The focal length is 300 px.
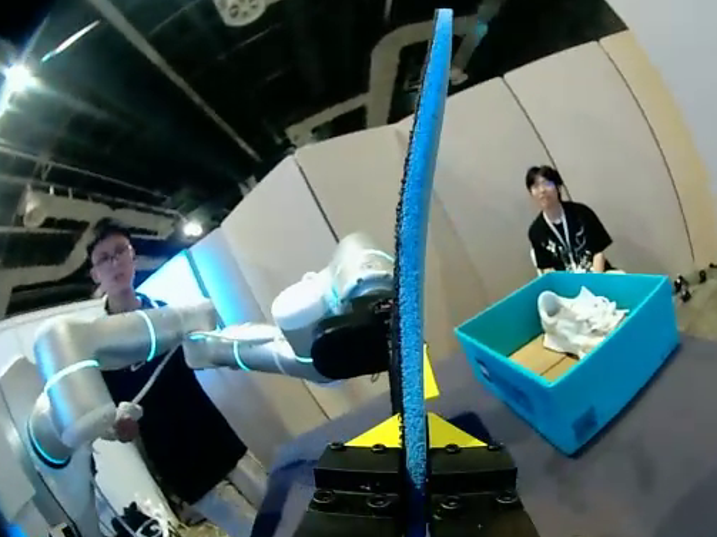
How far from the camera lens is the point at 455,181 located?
179.1 centimetres

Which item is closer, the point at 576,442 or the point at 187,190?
the point at 576,442

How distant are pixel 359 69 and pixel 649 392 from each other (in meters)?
5.22

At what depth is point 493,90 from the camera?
1.60 meters

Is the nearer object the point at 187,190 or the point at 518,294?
the point at 518,294

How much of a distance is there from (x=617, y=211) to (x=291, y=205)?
2.07 metres

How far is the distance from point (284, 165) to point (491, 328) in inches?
57.54

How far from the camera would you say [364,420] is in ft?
2.47

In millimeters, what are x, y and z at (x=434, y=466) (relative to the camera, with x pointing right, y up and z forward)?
(19, -55, 68)

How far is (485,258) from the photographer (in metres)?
1.80

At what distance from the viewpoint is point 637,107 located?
111.2cm

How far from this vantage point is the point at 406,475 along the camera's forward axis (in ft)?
0.24

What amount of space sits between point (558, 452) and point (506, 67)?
17.875 feet

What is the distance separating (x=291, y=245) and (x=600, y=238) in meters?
1.75

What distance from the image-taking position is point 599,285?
45.5 cm

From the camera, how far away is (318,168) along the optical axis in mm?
1637

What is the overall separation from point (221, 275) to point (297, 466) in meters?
1.57

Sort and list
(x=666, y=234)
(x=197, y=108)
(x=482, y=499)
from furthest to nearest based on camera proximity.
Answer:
(x=197, y=108) → (x=666, y=234) → (x=482, y=499)

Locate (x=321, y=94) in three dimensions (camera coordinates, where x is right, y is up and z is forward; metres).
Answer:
(-0.763, 2.980, 4.536)

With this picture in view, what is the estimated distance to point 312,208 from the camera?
1630mm

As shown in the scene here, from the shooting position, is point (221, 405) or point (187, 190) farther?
point (187, 190)

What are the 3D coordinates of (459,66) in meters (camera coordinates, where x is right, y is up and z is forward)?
(1.528, 3.627, 4.190)

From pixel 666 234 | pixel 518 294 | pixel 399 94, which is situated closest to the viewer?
pixel 518 294
